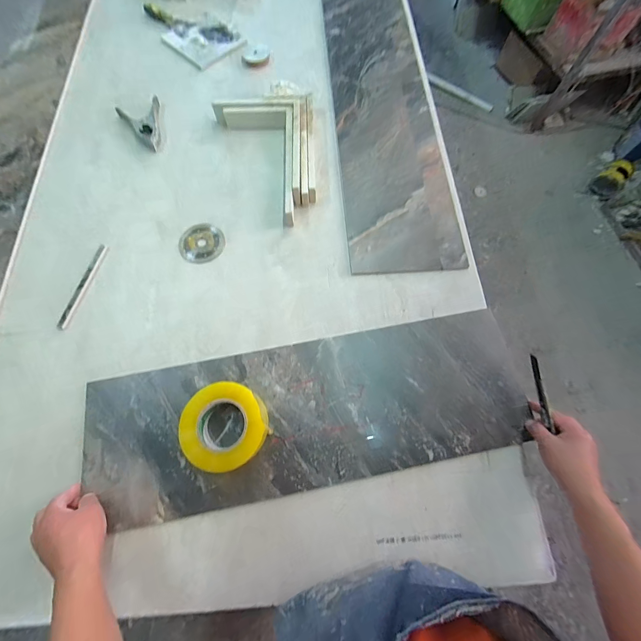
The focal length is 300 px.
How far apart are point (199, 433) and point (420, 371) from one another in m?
0.408

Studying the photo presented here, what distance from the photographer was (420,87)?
810 millimetres

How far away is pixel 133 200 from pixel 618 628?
3.556 feet

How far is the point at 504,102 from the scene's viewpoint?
2035 millimetres

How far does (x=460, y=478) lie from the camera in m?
0.515

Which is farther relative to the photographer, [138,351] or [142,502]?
[138,351]

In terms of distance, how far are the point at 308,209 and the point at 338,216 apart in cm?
7.4

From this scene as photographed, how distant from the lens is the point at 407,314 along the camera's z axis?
0.614 m

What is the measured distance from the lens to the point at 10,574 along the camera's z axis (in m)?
0.474

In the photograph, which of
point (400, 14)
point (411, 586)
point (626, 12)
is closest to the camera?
point (411, 586)

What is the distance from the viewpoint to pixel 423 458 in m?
0.521

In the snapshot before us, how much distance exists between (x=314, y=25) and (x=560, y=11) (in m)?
1.638

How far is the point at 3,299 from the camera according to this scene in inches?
23.72

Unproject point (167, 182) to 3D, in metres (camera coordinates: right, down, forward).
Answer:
(-0.368, -0.332, 0.713)

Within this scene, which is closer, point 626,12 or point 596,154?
point 626,12

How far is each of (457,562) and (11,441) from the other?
2.598 feet

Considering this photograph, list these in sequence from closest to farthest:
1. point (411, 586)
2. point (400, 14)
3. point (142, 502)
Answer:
1. point (411, 586)
2. point (142, 502)
3. point (400, 14)

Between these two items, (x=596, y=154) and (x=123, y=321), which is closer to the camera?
(x=123, y=321)

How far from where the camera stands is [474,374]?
56.7 centimetres

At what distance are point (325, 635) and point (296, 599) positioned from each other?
0.419 ft

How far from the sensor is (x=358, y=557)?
0.479 meters

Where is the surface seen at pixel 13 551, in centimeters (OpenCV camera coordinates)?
(-50.0, 37.6, 48.3)

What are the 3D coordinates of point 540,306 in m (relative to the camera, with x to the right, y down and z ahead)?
(1.259, -0.081, 1.705)
